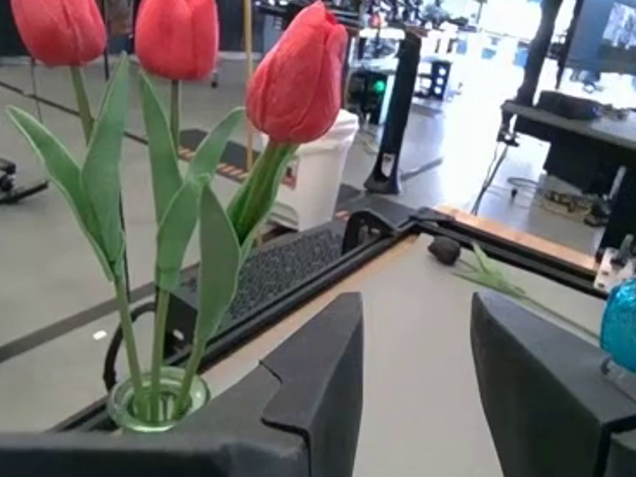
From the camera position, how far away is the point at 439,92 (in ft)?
17.531

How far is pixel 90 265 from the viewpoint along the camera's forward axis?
2.347 meters

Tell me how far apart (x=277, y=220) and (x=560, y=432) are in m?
2.810

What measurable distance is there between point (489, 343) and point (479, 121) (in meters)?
5.644

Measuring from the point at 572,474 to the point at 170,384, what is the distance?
27.3 cm

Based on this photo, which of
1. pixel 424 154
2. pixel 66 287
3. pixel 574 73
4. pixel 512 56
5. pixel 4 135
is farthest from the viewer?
pixel 512 56

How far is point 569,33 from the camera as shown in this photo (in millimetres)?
1183

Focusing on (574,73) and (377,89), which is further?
(377,89)

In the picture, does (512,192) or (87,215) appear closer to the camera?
(87,215)

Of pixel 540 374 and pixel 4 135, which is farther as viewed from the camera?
pixel 4 135

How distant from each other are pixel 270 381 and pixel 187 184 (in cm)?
23.3

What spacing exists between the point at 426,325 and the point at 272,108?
1.662 ft

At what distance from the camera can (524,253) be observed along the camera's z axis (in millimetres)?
850

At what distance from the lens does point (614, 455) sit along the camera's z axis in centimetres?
5.5

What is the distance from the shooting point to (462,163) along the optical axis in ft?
14.419

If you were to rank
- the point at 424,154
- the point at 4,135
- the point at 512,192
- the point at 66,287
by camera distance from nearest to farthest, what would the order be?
the point at 66,287
the point at 4,135
the point at 512,192
the point at 424,154

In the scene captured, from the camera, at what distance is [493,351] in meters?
0.090

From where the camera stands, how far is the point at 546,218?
3.521 m

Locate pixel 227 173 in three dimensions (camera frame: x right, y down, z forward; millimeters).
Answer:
(-553, -406, 3554)

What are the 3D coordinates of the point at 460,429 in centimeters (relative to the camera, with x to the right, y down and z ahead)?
(13.0, 17.3, 50.0)

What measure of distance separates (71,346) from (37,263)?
0.596 m

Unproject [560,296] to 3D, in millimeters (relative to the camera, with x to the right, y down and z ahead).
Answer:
(337, 80, 749)

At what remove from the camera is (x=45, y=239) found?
2.490 meters
